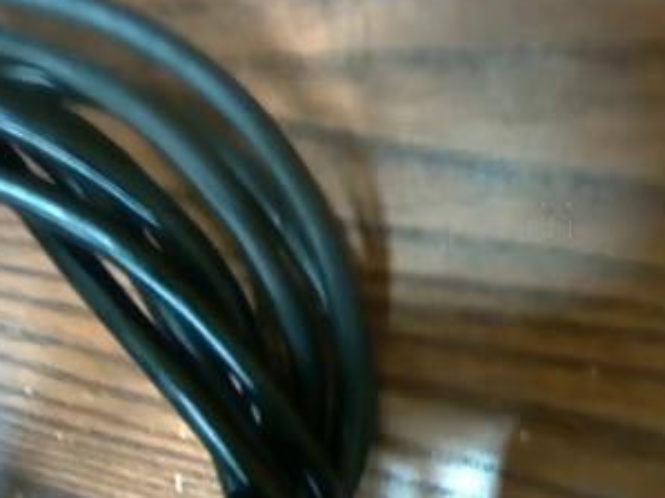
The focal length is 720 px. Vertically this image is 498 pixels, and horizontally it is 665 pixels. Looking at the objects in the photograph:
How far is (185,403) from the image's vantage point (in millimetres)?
90

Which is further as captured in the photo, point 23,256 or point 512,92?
point 23,256

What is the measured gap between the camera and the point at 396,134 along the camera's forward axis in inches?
3.59

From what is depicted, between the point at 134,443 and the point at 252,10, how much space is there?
0.238ft

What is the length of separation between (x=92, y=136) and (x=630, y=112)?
6.4 centimetres

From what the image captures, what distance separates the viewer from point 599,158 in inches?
3.24

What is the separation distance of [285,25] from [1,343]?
7.7cm

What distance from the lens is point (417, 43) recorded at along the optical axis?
0.287 ft

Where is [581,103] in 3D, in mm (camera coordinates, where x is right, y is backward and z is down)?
(28, -82, -16)

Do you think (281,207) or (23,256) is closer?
(281,207)

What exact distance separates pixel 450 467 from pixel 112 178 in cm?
5.9

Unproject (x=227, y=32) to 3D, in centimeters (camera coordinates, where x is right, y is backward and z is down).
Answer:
(-1.3, -9.7, -2.8)

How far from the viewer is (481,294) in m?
0.092

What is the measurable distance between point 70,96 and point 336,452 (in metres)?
0.059

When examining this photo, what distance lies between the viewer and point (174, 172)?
0.103 m

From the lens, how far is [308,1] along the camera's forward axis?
91 millimetres

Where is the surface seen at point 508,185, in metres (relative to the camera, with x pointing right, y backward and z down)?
(0.021, -0.087, -0.008)

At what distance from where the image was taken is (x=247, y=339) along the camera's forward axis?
0.093 m

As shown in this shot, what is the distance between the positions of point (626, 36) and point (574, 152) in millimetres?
13

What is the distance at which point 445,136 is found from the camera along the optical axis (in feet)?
0.291

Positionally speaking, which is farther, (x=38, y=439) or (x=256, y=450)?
(x=38, y=439)
